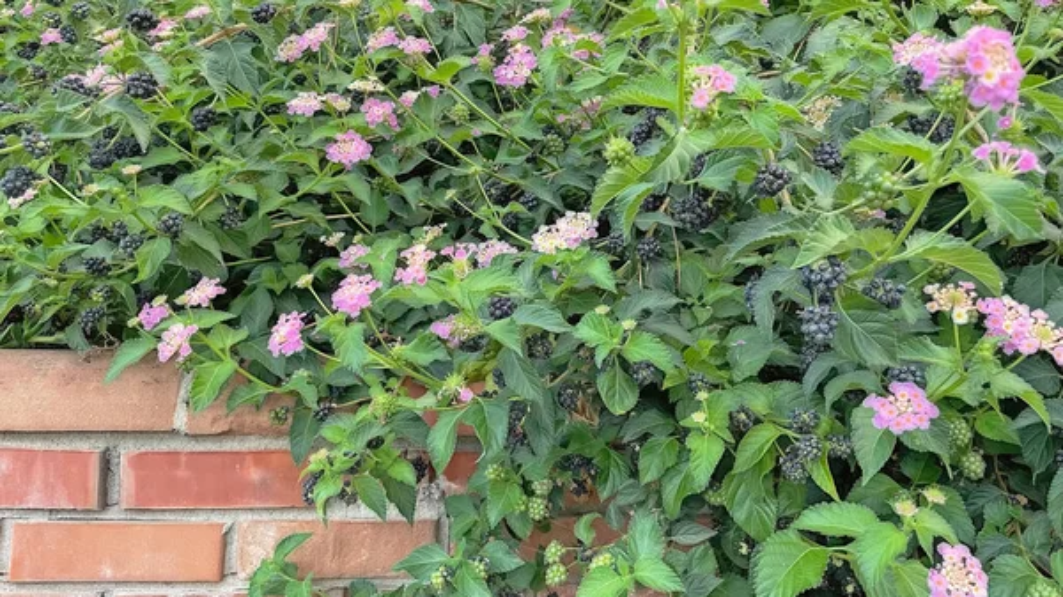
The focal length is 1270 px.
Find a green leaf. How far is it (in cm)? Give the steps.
Location: (955, 257)
Opposite edges: (907, 240), (1003, 277)
Span in the image = √((1003 - 907)² + (277 - 240)²) = 103 px
Actual span ≈ 6.9 cm
Distance from the camera = focal length · actual span / span in the image = 1270 · 6.9 / 103 = 85.1 cm
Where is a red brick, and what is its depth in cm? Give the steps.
Location: (116, 551)
Opposite edges: (11, 551), (222, 551)
Span in the image = 222 - 11 = 211 px
Actual span ≈ 19.0 cm
Distance from the camera = focal length · actual span / span in the image = 1270 · 19.0 / 211 = 114.4 cm
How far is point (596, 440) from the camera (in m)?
1.057
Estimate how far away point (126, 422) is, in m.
1.144
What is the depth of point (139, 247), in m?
1.153
